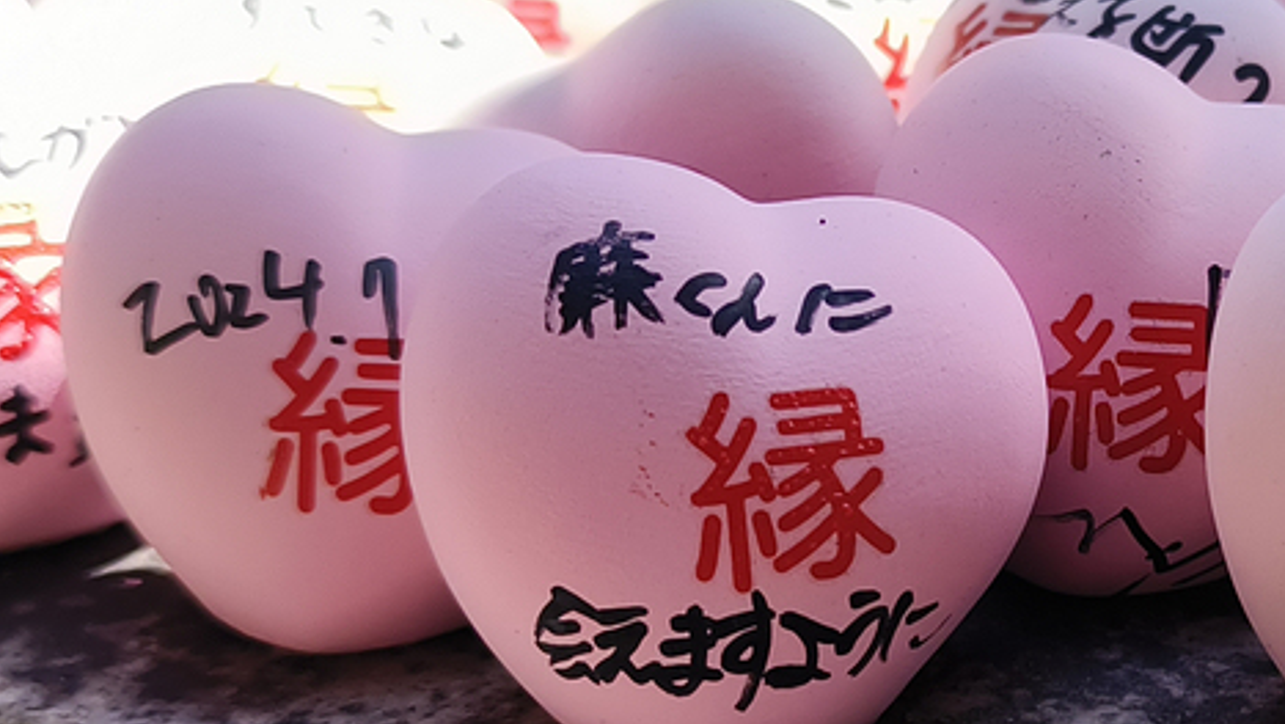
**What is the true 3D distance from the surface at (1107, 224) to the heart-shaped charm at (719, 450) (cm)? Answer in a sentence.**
It comes to 5.6 cm.

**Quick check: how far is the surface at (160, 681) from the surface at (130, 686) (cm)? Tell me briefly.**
0.3 cm or so.

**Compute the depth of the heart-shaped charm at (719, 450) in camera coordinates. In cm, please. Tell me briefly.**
Estimated at 27.7 cm.

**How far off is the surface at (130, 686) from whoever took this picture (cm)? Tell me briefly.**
Estimated at 31.5 cm.

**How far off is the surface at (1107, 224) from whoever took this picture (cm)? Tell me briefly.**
31.2 cm or so.

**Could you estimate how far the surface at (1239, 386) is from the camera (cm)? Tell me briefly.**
28.3 cm from the camera.

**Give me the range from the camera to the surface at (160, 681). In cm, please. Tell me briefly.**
31.6 cm from the camera.

